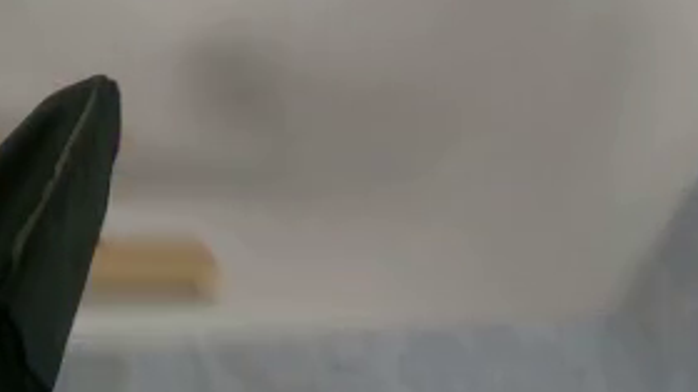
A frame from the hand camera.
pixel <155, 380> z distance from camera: 965mm
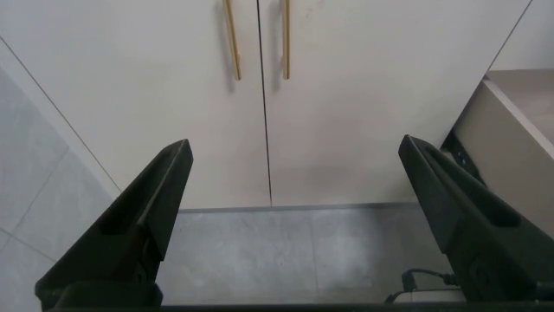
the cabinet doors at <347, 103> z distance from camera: 536mm
